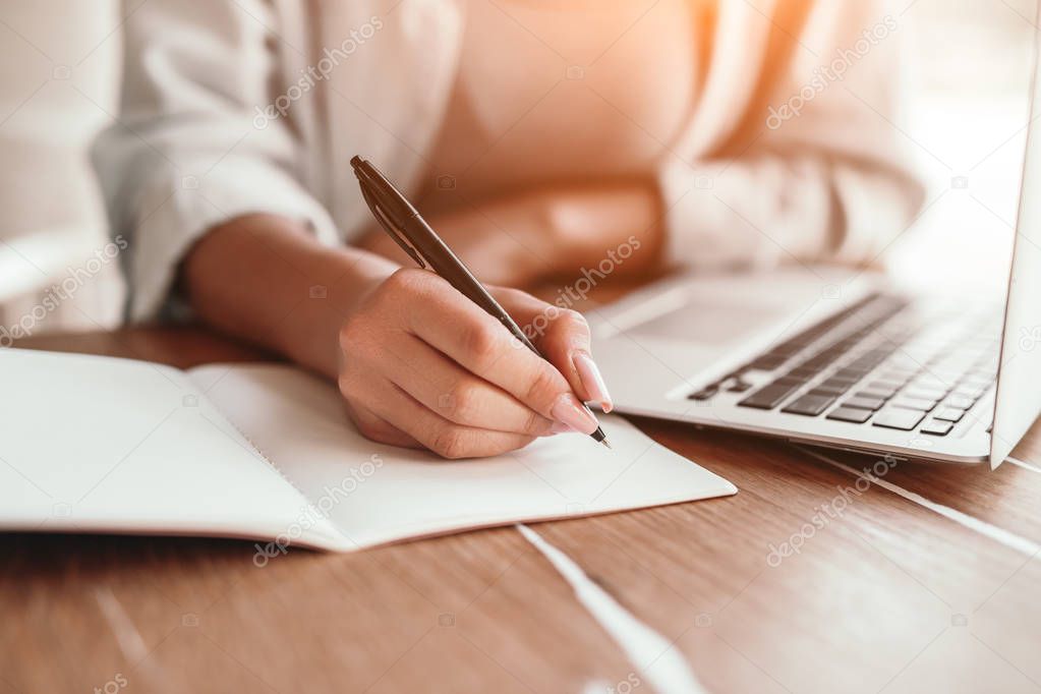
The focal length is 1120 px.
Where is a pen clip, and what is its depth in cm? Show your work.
Position in the image: (391, 227)
Edges: (361, 183), (422, 268)
Size in the image = √((422 - 361)² + (268 - 183)²) = 105 px
Physical size ≈ 3.7 cm
Distance from the camera = focal length × physical size / size in the image = 1120 × 3.7 / 105 = 39.5 cm
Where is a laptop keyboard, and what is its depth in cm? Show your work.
Position in the image: (873, 367)
Edges: (688, 397), (996, 357)
Size in the image = √((996 - 688)² + (397 - 357)²) = 311 px
Physical size ≈ 12.1 cm
Distance from the camera = focal length × physical size / size in the image = 1120 × 12.1 / 311 = 43.6 cm
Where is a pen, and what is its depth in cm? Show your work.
Position in the image: (432, 249)
Edges: (351, 158), (609, 448)
Size in the image = √((609 - 351)² + (448 - 158)²) = 388 px
Physical size ≈ 13.5 cm
Distance from the camera = focal length × physical size / size in the image = 1120 × 13.5 / 388 = 39.0 cm
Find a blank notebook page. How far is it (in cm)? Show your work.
Position in the image: (435, 481)
Edges: (188, 373), (734, 490)
Size in the image = √((734 - 188)² + (490 - 373)²) = 558 px
Physical size ≈ 18.6 cm
Distance from the camera = focal length × physical size / size in the image = 1120 × 18.6 / 558 = 37.3 cm
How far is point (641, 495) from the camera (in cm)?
36.2
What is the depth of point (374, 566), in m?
0.323
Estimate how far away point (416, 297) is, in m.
0.385
